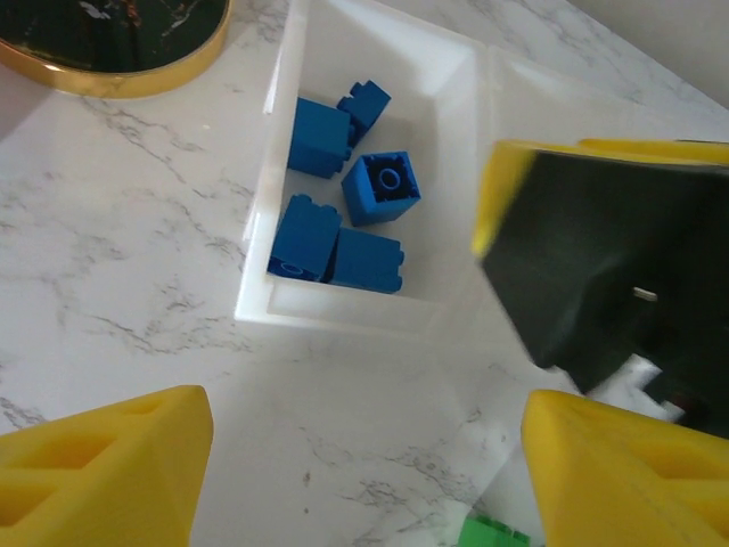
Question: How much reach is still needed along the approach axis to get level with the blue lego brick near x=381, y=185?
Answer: Roughly 186 mm

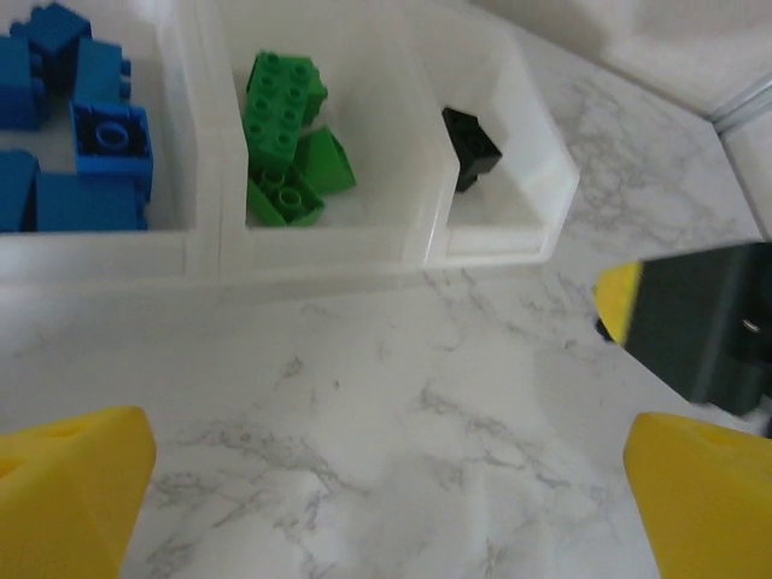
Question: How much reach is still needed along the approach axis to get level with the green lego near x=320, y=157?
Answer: Roughly 226 mm

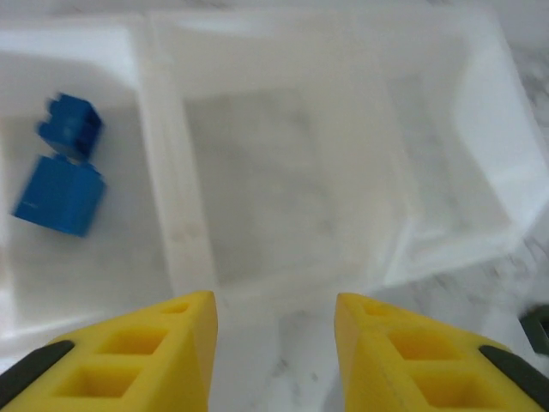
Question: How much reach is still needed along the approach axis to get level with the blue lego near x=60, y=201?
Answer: Roughly 100 mm

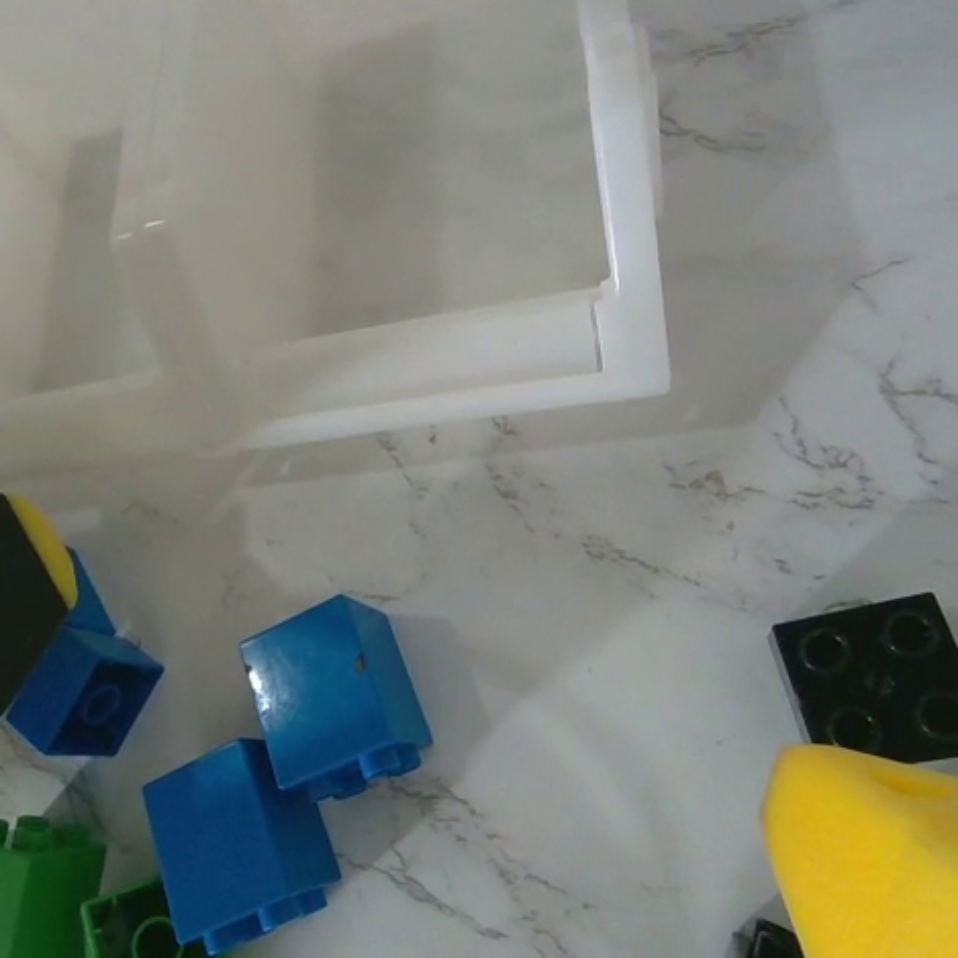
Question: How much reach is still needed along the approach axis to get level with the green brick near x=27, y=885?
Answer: Roughly 76 mm

